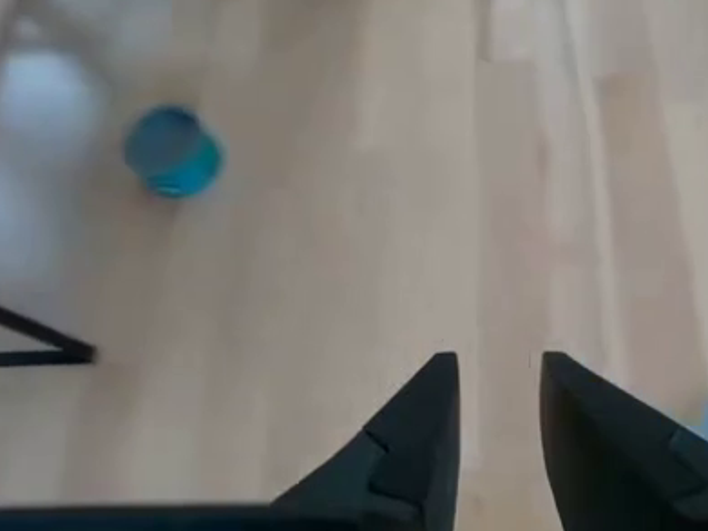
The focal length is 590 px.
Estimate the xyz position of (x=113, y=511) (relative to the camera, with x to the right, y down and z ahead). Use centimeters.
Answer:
(-1.4, 1.5, 3.6)

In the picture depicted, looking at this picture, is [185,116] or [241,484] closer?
[241,484]

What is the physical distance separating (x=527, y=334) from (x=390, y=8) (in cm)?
32.3

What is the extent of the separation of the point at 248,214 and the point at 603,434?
0.419 metres

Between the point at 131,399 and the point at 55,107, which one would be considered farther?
the point at 55,107

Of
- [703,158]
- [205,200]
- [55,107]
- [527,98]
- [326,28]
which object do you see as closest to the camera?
[703,158]

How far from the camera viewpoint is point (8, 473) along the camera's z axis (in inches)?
16.91

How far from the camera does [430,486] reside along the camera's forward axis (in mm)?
61

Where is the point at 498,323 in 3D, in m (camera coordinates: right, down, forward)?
(0.097, 0.039, 0.382)

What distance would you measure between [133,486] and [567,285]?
317 millimetres

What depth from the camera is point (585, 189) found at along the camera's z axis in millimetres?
406

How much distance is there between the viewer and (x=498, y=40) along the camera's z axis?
481 millimetres

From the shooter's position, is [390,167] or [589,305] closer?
[589,305]

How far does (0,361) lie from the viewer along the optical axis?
0.469 metres

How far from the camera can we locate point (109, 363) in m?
0.445

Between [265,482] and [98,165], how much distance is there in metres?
0.308

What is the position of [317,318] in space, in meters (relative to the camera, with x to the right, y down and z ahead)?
(-0.024, 0.037, 0.419)

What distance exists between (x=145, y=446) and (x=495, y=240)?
0.276m

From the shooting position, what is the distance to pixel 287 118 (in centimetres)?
50.0

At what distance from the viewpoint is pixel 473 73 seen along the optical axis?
0.474m

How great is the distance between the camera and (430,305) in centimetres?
40.1

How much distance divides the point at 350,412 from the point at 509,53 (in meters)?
0.313

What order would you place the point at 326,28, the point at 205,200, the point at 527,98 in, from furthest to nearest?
the point at 326,28 → the point at 205,200 → the point at 527,98
